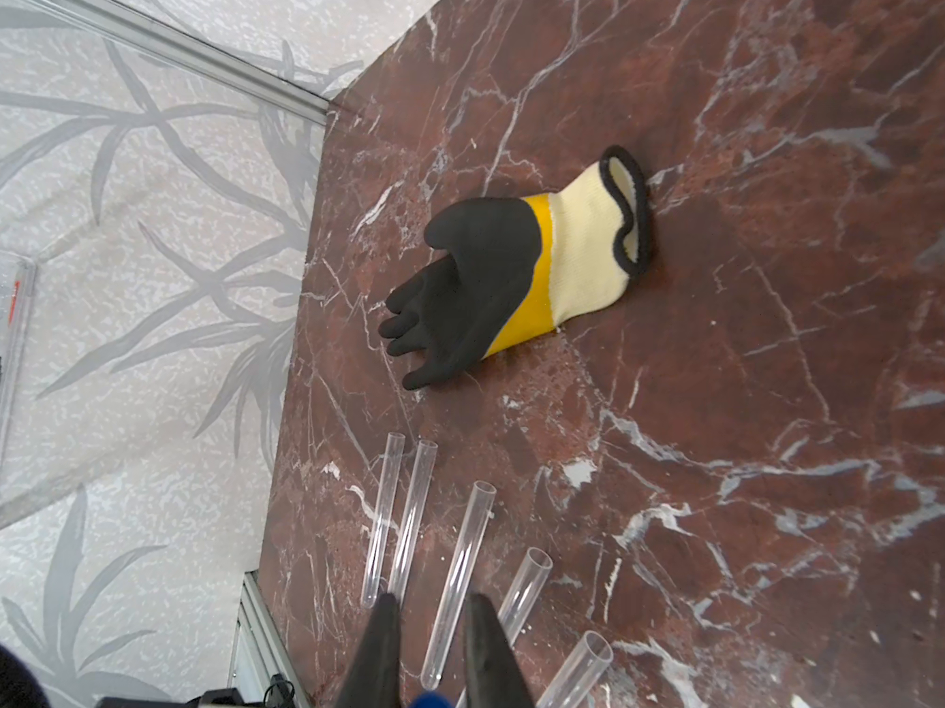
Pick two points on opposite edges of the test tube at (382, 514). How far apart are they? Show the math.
Real size ≈ 15.1 cm
Endpoints: (367, 607), (396, 433)
Apparent size = √((396 − 367)² + (607 − 433)²) = 176 px
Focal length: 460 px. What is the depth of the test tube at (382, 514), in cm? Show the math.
Distance = focal length × real size / apparent size = 460 × 15.1 / 176 = 39.5 cm
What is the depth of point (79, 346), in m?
0.619
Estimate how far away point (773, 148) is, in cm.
19.6
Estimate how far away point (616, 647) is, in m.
0.226
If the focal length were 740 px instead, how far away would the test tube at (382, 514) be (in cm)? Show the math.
Distance = focal length × real size / apparent size = 740 × 15.1 / 176 = 63.5 cm
